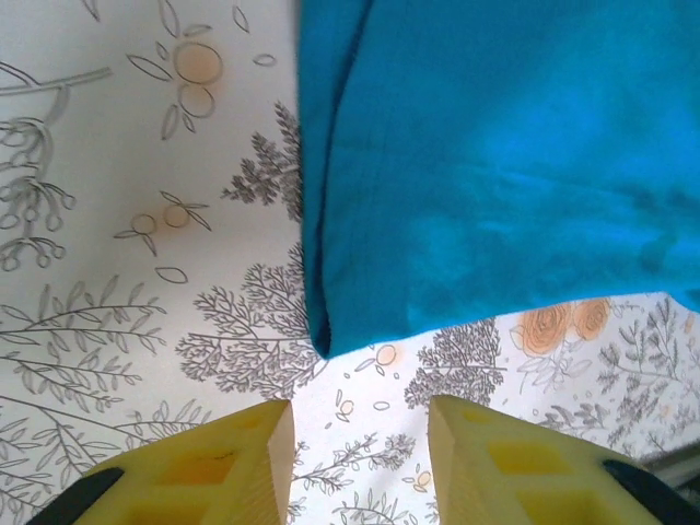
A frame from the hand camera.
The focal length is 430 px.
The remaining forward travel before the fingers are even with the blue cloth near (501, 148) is 4.2 inches.
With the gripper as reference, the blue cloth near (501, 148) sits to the right.
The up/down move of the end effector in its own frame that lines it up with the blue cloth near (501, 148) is 1.5 inches up.
